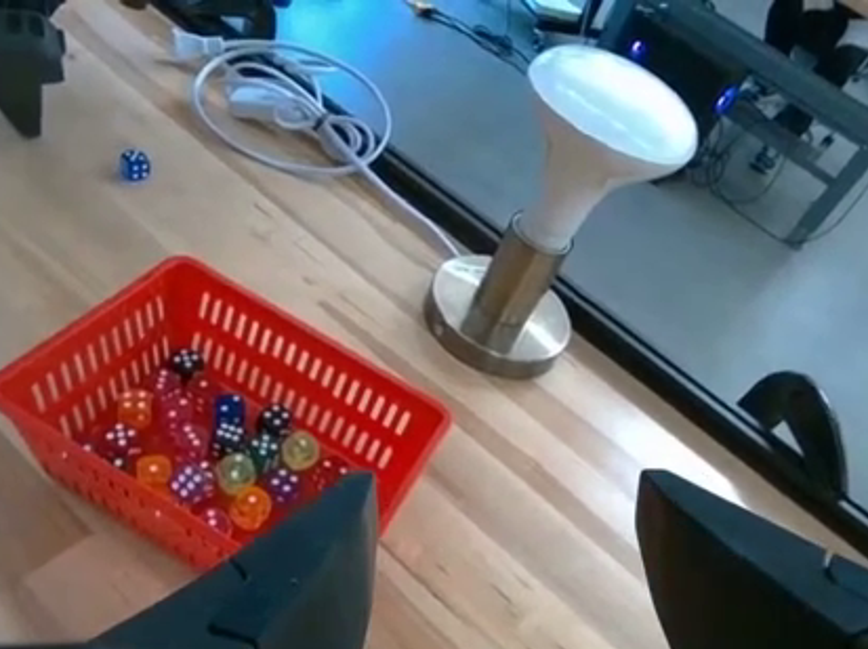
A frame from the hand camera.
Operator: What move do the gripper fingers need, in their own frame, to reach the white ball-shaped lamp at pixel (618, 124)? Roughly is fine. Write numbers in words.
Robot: seven centimetres to the right; five centimetres up; twenty-six centimetres forward
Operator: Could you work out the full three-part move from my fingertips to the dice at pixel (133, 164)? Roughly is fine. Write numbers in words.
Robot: twenty-one centimetres to the left; three centimetres up; thirty-five centimetres forward
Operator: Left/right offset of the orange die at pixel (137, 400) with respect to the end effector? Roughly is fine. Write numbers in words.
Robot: sixteen centimetres to the left
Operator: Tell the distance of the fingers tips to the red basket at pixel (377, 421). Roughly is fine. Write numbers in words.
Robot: twenty-two centimetres
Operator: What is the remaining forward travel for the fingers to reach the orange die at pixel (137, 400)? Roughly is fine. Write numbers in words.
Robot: nineteen centimetres
